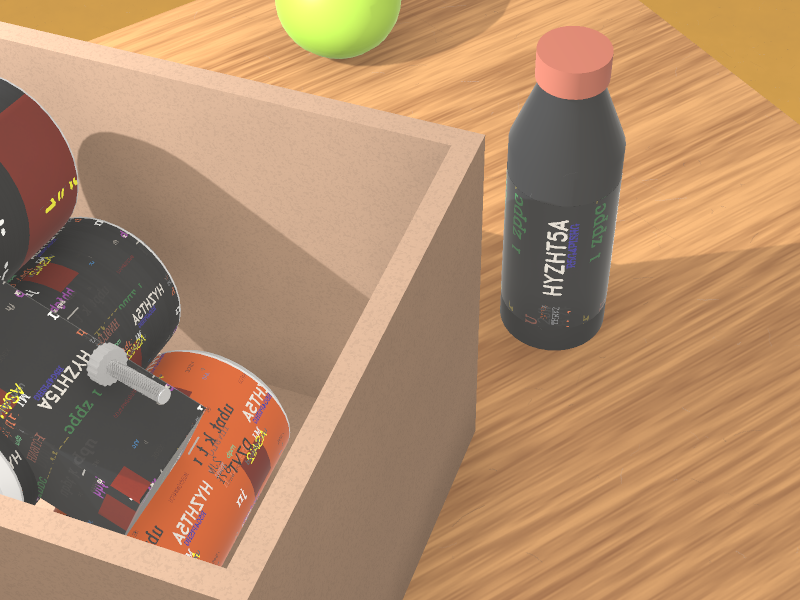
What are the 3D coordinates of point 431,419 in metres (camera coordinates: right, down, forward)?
(0.012, 0.045, 0.542)

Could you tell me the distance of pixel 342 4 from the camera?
0.763m

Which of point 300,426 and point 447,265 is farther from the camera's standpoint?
point 300,426

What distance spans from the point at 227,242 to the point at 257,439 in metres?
0.082

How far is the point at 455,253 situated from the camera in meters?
0.510

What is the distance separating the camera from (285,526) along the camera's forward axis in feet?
1.310

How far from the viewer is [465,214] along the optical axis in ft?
1.671

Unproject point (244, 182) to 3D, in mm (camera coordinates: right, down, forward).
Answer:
(-60, -45, 557)

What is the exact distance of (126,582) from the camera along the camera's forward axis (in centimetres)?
39.7

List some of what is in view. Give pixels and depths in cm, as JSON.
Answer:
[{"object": "bottle", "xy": [562, 194], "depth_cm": 59.1}]

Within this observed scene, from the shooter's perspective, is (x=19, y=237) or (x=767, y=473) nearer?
(x=19, y=237)

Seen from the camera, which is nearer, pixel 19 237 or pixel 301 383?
pixel 19 237

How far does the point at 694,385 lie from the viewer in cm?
64.7

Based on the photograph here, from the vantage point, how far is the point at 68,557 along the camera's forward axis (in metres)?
0.399

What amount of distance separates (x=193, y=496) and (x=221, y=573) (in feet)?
0.498

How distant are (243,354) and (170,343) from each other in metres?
0.038

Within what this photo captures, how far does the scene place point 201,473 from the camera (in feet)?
1.783

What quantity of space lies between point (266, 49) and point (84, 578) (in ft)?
1.530
